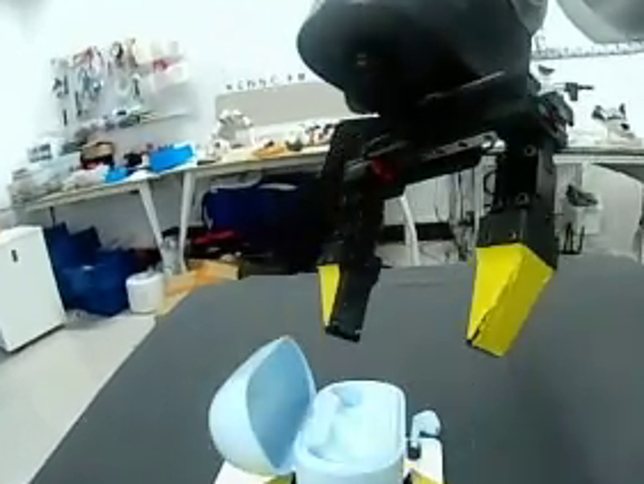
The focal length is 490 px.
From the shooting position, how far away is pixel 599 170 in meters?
2.735

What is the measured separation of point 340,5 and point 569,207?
2.955 meters

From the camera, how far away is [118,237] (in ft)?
10.325

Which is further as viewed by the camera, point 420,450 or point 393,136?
point 420,450

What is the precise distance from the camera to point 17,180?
9.164 feet

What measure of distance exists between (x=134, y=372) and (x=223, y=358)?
10.4cm

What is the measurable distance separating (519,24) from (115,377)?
49.9cm

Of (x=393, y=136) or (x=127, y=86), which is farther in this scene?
(x=127, y=86)

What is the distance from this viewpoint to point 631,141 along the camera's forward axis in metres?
2.046

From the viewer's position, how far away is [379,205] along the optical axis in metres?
0.263

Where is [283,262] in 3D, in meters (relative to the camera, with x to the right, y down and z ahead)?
(-0.197, 0.103, 2.444)

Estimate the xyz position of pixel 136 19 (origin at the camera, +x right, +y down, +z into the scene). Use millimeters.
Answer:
(-1315, -1583, 2979)

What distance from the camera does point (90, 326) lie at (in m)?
2.544

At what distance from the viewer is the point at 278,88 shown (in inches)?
116.52

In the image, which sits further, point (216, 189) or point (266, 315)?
point (216, 189)

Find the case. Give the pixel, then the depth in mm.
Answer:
(347, 455), 96 mm

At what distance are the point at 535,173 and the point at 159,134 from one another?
3303 mm

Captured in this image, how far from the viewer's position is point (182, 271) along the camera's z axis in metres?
2.699
